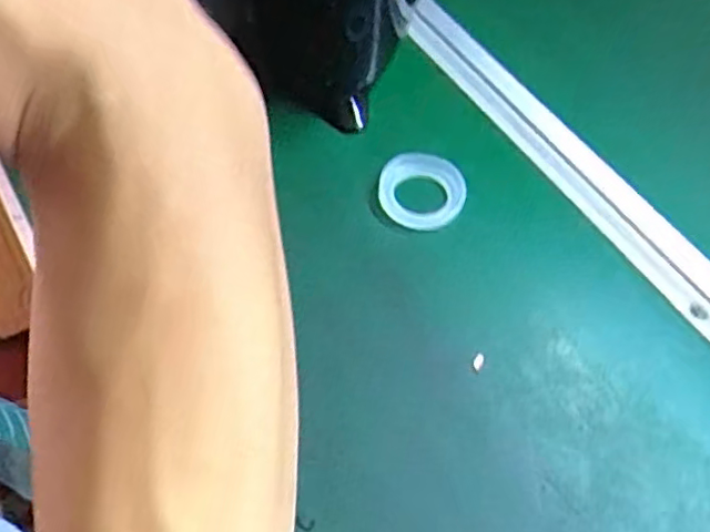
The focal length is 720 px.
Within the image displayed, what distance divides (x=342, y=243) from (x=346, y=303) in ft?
0.148

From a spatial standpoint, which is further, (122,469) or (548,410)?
(548,410)

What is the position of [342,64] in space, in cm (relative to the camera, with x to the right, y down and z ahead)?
(-0.9, -14.7, 52.4)

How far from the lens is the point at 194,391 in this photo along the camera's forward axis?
151 mm

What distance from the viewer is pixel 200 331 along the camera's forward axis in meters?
0.154

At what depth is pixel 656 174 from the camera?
37.18 inches

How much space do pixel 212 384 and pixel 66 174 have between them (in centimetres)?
5.5

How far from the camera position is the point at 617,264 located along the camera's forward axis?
1.560 ft

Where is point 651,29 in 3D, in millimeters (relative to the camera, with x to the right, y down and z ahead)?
(313, -250, 755)

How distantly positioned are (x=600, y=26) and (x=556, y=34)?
0.153 feet

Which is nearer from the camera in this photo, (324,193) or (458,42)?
(324,193)

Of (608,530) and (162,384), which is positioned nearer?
(162,384)

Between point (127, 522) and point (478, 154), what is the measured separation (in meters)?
0.423

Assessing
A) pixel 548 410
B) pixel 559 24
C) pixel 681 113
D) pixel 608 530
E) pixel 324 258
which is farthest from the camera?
pixel 681 113

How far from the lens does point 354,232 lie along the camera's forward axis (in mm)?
469

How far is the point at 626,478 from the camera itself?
0.391 metres

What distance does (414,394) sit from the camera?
1.359 feet

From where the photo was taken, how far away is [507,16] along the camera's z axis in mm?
701

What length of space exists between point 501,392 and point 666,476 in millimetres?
97

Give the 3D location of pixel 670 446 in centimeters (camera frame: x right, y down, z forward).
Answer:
(17.6, 10.1, 40.0)

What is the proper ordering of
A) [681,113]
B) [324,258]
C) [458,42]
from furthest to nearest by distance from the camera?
[681,113]
[458,42]
[324,258]

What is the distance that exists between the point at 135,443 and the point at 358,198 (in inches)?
13.80

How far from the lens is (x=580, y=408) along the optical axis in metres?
0.412
